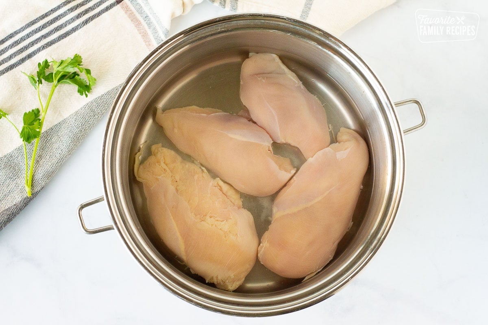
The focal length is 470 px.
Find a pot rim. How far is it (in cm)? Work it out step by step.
Location: (209, 291)
Edges: (119, 232), (402, 140)
Apparent size = √((402 - 119)² + (232 - 140)²) = 298 px
Physical size ≈ 28.2 cm
Depth = focal length × physical size / apparent size = 470 × 28.2 / 298 = 44.5 cm
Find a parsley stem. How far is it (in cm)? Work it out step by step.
Location: (37, 140)
Edges: (27, 196), (54, 80)
Apparent size = √((54 - 27)² + (196 - 80)²) = 119 px
Physical size ≈ 12.5 cm
Depth = focal length × physical size / apparent size = 470 × 12.5 / 119 = 49.4 cm
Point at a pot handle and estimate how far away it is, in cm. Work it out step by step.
Location: (83, 222)
Edges: (86, 201), (96, 232)
Apparent size = √((96 - 86)² + (232 - 201)²) = 33 px
Physical size ≈ 3.2 cm
Depth = focal length × physical size / apparent size = 470 × 3.2 / 33 = 45.6 cm
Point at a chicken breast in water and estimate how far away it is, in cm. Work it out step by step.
Location: (314, 209)
Edges: (278, 274), (357, 135)
Apparent size = √((357 - 278)² + (274 - 135)²) = 160 px
Physical size ≈ 16.8 cm
Depth = focal length × physical size / apparent size = 470 × 16.8 / 160 = 49.4 cm
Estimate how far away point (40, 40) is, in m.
0.50
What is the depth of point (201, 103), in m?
0.53
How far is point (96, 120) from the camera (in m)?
0.51
